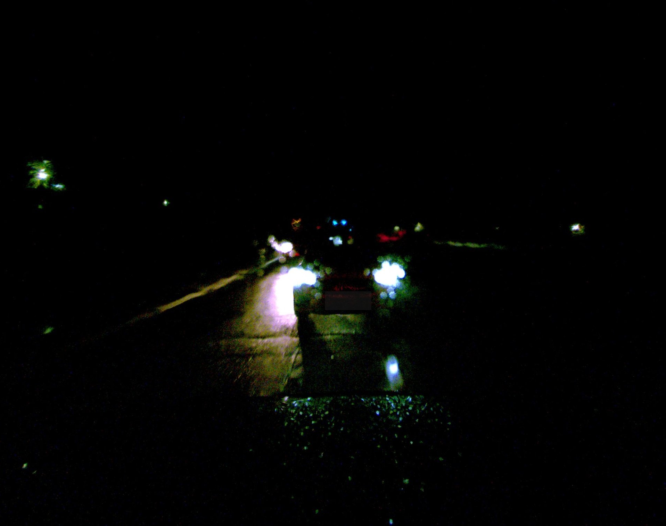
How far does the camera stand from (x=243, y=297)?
29.0 feet

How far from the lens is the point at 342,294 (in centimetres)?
493

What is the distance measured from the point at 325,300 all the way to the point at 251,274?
358 inches

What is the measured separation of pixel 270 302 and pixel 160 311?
7.69 ft

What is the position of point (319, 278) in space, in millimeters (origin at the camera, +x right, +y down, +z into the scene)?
(-208, 248, 5217)

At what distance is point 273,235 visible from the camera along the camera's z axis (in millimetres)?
66905

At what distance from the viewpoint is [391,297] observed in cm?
546

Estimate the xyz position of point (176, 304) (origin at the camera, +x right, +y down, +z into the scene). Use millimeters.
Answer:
(-3644, 955, 7687)

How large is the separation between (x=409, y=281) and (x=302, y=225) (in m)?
62.5

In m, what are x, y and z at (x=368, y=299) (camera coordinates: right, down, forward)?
(0.59, 0.60, 5.27)

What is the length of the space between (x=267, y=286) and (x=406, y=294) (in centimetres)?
442

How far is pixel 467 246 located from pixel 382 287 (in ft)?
58.0

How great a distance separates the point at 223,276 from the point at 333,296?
7.42 m

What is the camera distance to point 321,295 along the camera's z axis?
5047 mm

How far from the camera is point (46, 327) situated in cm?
623

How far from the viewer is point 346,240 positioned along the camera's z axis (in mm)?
6987

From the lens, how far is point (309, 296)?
16.8ft

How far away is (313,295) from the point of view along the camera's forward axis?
5036 millimetres
